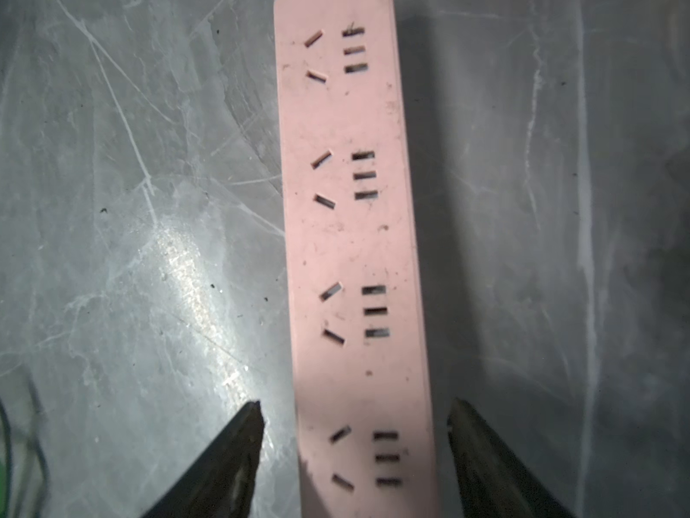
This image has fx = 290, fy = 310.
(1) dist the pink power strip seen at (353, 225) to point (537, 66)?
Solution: about 10.6 cm
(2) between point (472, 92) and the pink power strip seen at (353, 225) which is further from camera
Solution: point (472, 92)
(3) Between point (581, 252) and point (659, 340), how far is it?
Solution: about 4.0 cm
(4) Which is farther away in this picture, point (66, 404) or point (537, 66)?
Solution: point (66, 404)
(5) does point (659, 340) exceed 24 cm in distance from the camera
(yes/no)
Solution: no
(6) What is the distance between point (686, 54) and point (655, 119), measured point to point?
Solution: about 2.8 cm
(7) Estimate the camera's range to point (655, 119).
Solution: about 11.2 cm
